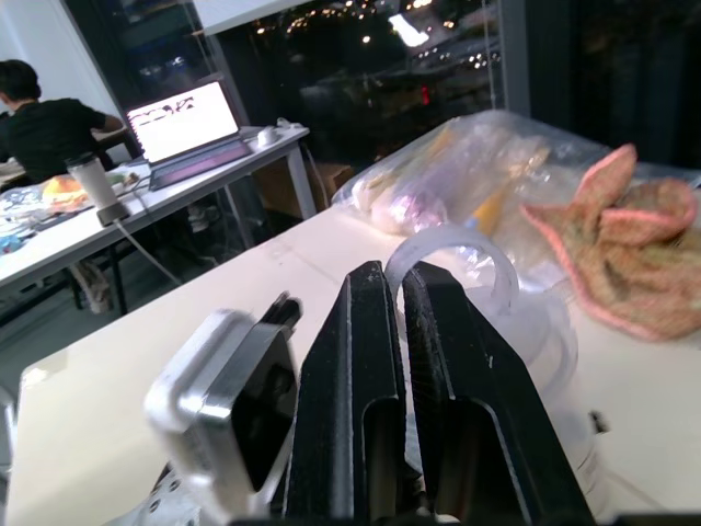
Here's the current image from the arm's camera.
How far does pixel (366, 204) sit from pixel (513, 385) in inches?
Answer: 23.4 in
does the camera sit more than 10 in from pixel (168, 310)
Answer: yes
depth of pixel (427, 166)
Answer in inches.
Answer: 24.8 in
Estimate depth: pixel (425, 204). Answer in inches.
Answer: 21.9 in
